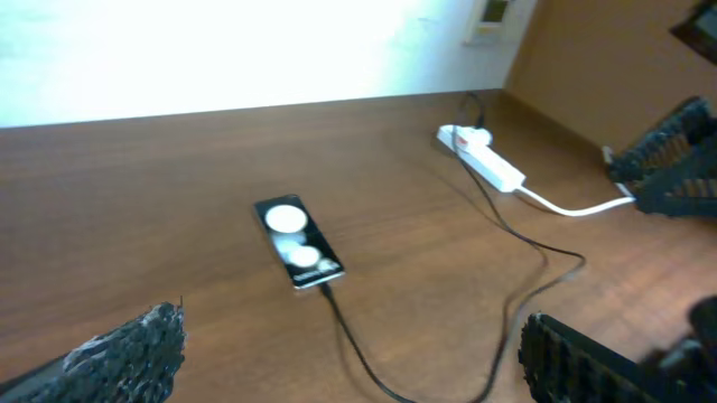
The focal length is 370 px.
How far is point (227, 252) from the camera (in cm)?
46.9
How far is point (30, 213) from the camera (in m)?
0.457
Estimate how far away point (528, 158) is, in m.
0.838
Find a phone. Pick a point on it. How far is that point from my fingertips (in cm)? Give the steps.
Where the fingertips would meet: pixel (355, 331), depth ≈ 9.5 cm
Phone: pixel (307, 256), depth ≈ 48.3 cm
Forward = object depth − fingertip depth = 48.3 − 9.5 = 38.8 cm
Right of the fingertips ≈ -6.8 cm
Down from the fingertips ≈ 3.8 cm
Distance = √(forward² + right² + down²) = √(38.8² + (-6.8)² + 3.8²) = 39.6 cm
